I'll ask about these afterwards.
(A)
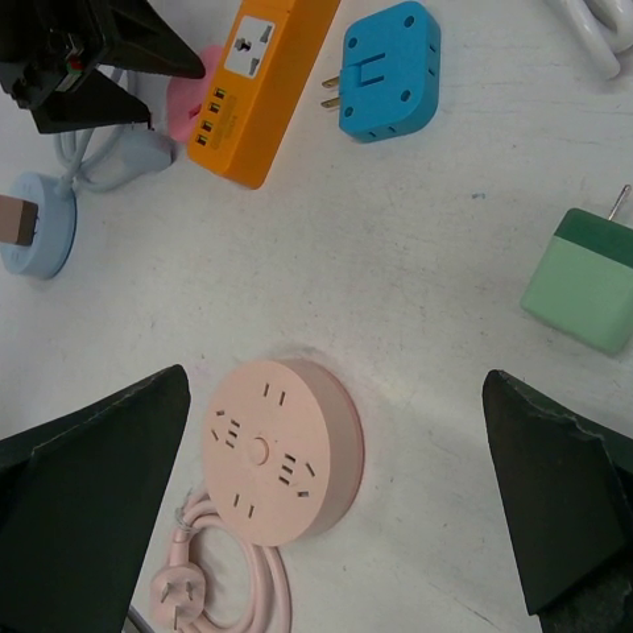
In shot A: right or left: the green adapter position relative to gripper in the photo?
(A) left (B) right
(B)
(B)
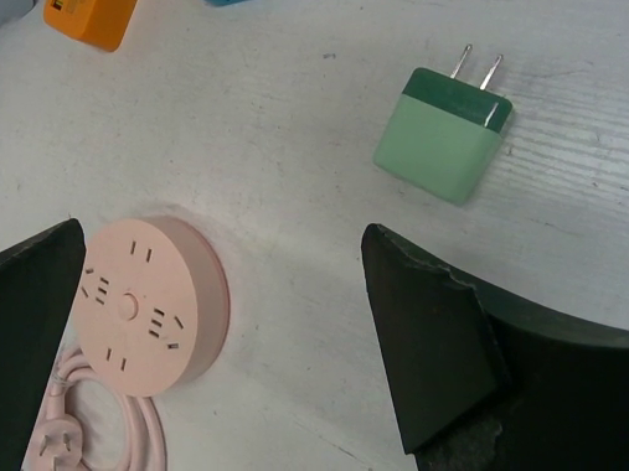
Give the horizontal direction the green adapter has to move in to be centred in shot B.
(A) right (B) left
(B)
